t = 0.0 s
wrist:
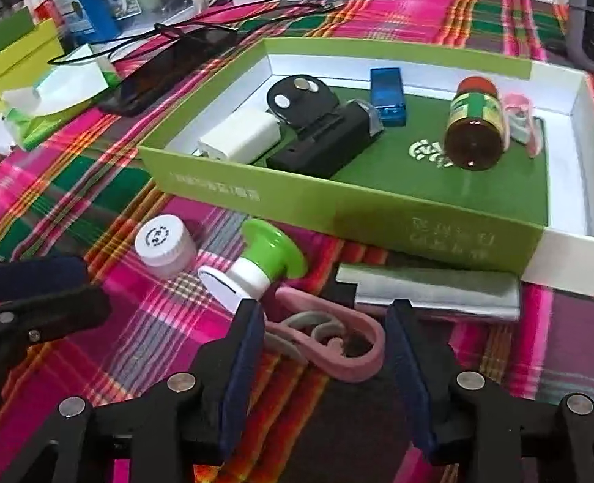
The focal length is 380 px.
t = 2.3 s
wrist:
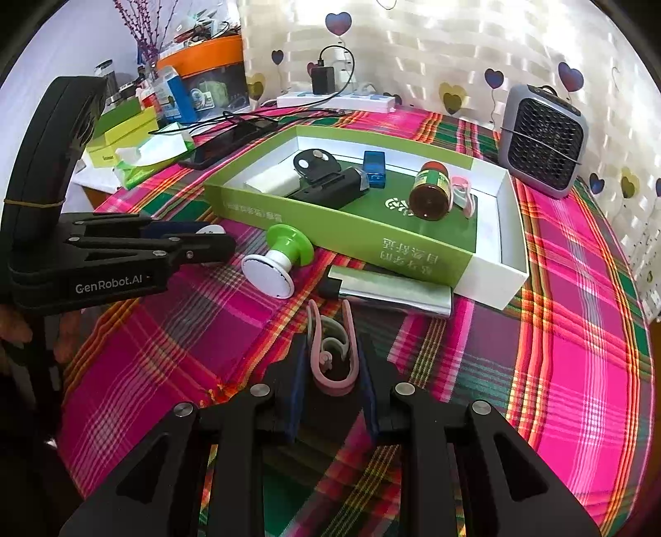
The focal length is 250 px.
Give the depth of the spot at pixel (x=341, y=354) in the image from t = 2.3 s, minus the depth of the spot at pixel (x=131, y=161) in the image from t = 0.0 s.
-5 in
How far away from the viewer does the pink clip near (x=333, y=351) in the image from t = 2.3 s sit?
5 in
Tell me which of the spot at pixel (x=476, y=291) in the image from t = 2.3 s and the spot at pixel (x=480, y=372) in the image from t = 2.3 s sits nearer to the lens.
The spot at pixel (x=480, y=372) in the image from t = 2.3 s
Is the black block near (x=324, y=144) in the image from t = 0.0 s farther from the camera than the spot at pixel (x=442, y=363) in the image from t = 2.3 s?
Yes
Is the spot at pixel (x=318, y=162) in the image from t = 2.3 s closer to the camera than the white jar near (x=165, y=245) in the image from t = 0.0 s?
No
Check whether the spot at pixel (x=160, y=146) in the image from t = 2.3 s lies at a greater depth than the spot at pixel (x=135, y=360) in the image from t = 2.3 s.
Yes
